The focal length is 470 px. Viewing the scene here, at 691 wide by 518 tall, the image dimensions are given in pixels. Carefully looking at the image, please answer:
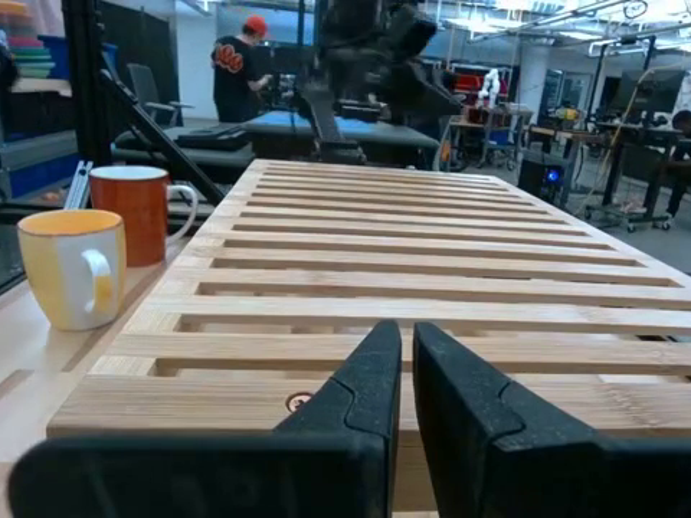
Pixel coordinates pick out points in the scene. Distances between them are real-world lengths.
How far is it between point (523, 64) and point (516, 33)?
0.296 metres

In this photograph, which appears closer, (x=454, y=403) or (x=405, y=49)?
(x=454, y=403)

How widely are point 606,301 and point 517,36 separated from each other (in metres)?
5.122

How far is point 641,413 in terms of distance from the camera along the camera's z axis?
0.123 m

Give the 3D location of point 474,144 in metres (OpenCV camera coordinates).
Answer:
(1.356, -1.204, 4.853)

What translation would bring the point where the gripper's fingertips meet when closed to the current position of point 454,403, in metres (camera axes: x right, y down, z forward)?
(0.003, 0.005, -0.034)

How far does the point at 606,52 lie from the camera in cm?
431.1

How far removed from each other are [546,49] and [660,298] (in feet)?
16.834

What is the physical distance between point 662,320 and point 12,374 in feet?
1.389

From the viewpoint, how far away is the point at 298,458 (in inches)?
1.40

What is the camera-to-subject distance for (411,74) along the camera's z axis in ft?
1.800

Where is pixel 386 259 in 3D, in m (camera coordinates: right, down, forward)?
(0.021, 0.000, 0.234)

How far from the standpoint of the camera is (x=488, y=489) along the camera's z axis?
6.4cm

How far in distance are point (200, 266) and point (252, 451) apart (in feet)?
0.596

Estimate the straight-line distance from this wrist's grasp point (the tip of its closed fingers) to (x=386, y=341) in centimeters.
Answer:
1.8

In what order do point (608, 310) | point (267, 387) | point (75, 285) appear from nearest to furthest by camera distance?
point (267, 387), point (608, 310), point (75, 285)

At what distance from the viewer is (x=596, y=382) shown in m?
0.137

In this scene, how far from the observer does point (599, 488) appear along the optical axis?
3.9 cm

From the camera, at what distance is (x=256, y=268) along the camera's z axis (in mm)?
214

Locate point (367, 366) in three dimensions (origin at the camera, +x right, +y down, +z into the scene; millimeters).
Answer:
(4, 18, 80)

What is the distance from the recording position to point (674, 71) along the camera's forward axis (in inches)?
159.76

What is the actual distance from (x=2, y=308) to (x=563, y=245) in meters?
0.498

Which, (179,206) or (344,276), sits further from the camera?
(179,206)

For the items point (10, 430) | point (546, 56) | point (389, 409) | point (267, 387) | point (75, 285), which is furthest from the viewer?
point (546, 56)

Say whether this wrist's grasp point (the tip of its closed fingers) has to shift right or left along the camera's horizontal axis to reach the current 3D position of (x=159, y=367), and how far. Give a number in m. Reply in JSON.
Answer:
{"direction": "left", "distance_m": 0.069}

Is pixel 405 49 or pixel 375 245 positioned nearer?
pixel 375 245

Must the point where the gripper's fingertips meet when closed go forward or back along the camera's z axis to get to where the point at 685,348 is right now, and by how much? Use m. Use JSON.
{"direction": "forward", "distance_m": 0.053}
